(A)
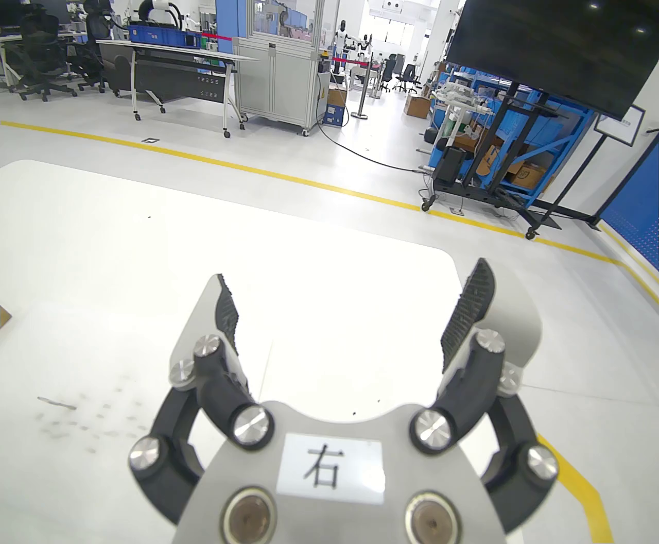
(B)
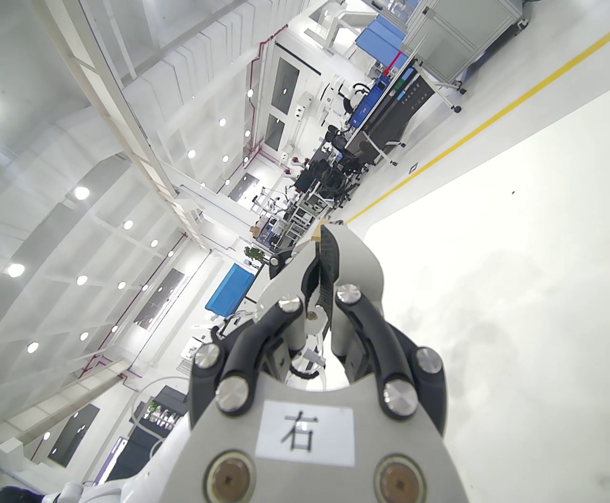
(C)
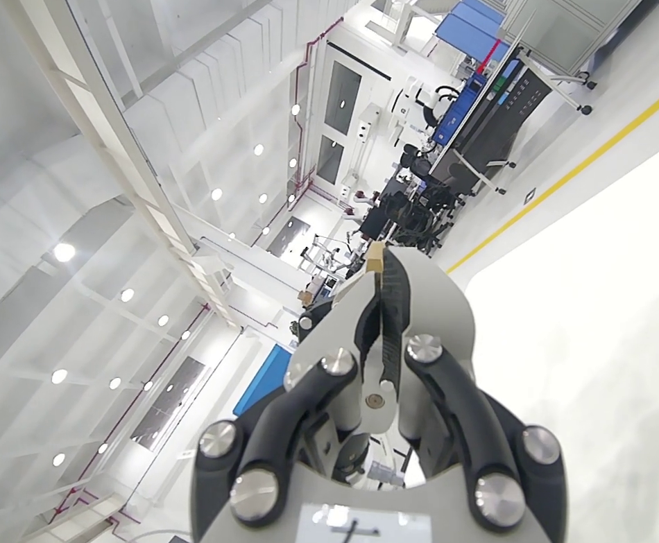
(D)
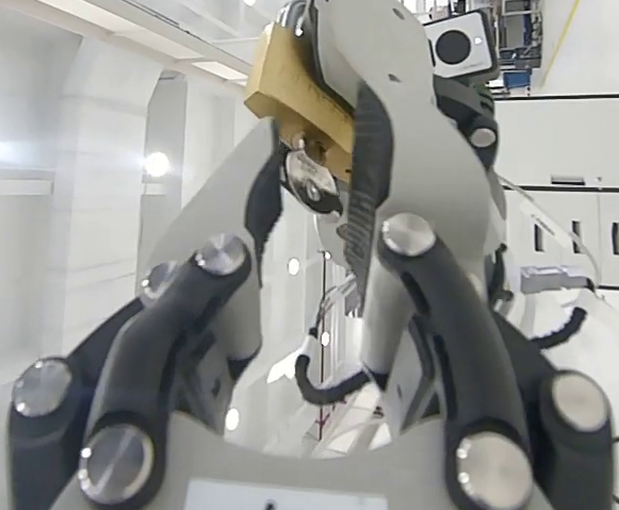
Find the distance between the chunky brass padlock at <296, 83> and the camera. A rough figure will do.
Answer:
It's about 13 centimeters away.
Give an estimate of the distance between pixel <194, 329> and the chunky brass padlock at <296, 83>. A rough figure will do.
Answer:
roughly 8 centimeters
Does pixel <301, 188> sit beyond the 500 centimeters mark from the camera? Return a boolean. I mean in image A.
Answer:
false
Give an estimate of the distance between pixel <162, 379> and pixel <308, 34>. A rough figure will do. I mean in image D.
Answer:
approx 11 centimeters
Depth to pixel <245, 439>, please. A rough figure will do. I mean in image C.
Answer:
Around 8 centimeters.
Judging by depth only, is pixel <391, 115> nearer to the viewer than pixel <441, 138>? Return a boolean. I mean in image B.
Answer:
false
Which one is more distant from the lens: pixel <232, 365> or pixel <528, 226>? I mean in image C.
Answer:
Pixel <232, 365> is the more distant one.
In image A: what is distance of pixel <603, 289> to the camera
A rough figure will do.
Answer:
Roughly 165 centimeters.
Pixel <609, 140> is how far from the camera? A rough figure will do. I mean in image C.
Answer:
Roughly 168 centimeters.
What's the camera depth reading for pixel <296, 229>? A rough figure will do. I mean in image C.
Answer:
Pixel <296, 229> sits about 614 centimeters away.
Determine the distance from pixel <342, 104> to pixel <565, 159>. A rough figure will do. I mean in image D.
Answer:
212 centimeters or so.
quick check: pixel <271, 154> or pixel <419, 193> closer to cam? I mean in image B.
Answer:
Pixel <419, 193>, it seems.
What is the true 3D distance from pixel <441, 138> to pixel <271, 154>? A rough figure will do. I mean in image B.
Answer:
I get 478 centimeters.
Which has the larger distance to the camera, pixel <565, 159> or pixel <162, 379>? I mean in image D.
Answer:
That's pixel <565, 159>.
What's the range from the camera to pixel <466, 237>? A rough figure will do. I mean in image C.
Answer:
I'd estimate 346 centimeters.
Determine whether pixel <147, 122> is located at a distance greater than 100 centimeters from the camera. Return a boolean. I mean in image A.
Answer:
true
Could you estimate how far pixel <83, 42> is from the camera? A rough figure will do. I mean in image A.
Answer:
The camera is 282 centimeters from pixel <83, 42>.
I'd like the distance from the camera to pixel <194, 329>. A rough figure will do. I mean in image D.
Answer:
It's 8 centimeters away.
